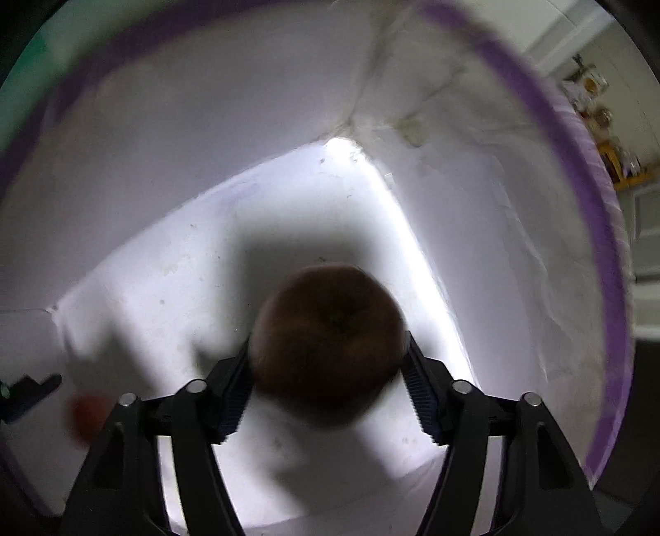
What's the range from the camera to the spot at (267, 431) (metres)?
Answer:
around 0.136 metres
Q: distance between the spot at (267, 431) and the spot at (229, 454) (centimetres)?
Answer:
around 3.7 centimetres
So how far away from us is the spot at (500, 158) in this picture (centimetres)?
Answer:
around 8.7 centimetres
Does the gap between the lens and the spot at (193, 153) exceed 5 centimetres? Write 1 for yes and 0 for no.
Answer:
1
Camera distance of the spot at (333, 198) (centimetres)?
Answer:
around 15.8 centimetres
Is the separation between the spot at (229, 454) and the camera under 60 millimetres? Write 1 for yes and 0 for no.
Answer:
0
